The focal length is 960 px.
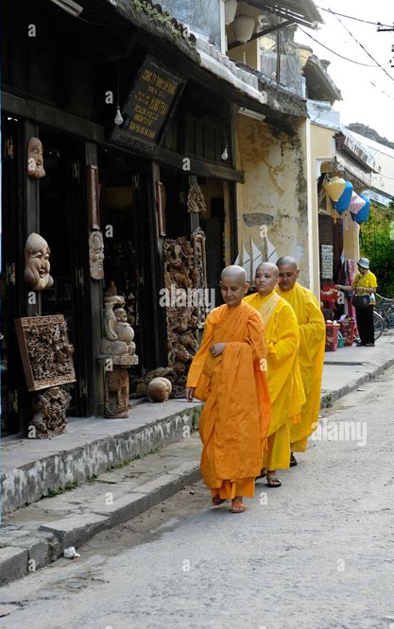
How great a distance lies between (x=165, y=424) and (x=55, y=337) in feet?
5.76

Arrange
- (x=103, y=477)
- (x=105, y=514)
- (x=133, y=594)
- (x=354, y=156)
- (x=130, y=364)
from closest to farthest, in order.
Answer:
(x=133, y=594) < (x=105, y=514) < (x=103, y=477) < (x=130, y=364) < (x=354, y=156)

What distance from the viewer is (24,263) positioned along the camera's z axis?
7.97 m

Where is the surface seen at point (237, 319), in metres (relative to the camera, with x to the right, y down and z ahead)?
(0.30, 0.04, 7.16)

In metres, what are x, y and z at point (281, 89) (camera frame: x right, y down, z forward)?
(1.22, -3.27, 14.03)

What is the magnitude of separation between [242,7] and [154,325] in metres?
7.14

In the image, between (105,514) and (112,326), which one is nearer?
(105,514)

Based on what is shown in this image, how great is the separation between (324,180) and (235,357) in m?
14.1

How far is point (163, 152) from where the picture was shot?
11427 millimetres

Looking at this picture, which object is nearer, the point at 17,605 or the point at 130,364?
the point at 17,605

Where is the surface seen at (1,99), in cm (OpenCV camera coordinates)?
(-155, -171, 765)

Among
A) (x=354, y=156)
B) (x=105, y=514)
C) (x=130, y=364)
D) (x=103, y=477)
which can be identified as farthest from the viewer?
(x=354, y=156)

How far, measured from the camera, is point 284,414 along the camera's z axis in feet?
25.7

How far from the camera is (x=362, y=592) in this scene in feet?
15.2

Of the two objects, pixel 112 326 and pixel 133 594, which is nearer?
pixel 133 594

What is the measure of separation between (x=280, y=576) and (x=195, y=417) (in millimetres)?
5262

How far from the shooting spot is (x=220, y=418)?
22.6 feet

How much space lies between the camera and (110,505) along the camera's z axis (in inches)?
263

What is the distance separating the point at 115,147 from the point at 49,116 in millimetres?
1601

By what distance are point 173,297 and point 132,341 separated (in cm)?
124

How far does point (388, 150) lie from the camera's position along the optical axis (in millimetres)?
51777

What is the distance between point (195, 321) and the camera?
465 inches

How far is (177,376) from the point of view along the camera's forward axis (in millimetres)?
11289
